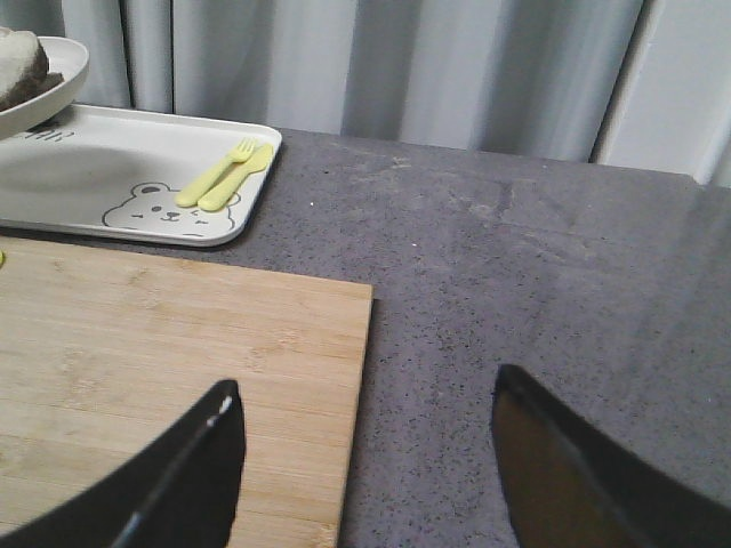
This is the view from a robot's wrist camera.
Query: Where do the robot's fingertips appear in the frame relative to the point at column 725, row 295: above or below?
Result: below
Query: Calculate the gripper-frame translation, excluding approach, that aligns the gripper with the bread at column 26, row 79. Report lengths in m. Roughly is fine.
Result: 0.25 left; 0.05 up
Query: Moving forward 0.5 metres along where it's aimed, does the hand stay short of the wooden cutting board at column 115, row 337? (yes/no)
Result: no
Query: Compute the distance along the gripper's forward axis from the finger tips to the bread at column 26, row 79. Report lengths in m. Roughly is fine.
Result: 0.33
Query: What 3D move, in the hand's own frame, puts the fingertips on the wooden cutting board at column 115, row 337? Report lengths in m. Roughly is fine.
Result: 0.16 left; 0.10 down; 0.23 forward
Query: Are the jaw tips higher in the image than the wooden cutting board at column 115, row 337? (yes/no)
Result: no
